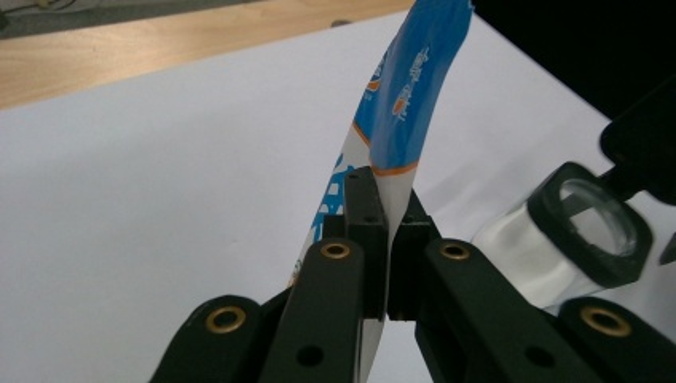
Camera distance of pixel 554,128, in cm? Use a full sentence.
The z-distance from the camera to pixel 554,128 is 43.0 centimeters.
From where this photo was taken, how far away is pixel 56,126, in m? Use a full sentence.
The camera sees pixel 56,126 at a depth of 0.230 meters.
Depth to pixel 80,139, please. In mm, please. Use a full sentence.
The camera sees pixel 80,139 at a depth of 230 millimeters.
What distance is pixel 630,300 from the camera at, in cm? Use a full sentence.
The distance between the lens and pixel 630,300 is 30.4 centimeters.
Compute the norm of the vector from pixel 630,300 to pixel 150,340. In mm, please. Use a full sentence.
Measured in 3D, the distance from pixel 630,300 to pixel 150,340 is 378 millimeters.
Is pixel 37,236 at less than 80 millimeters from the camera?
No.
